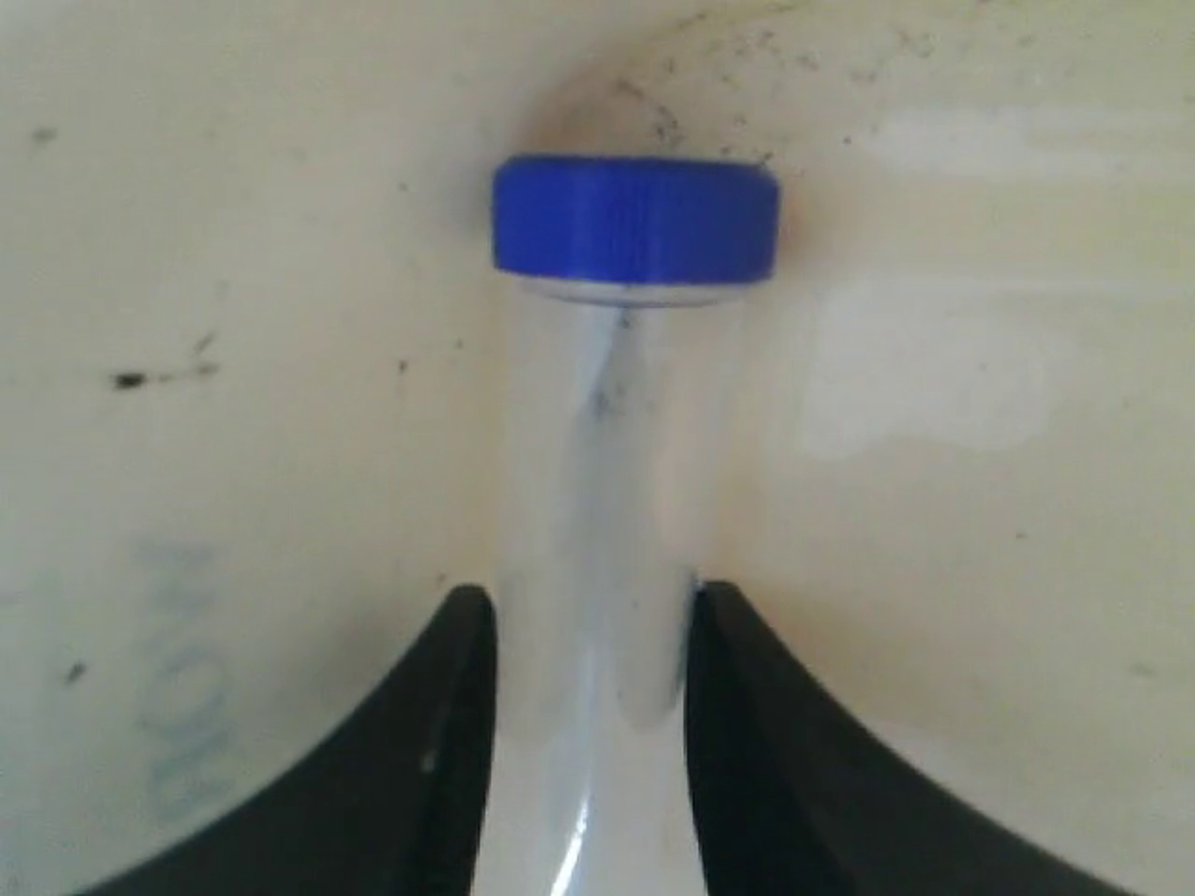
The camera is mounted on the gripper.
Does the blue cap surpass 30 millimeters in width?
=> no
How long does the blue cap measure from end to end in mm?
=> 32
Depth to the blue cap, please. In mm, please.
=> 95
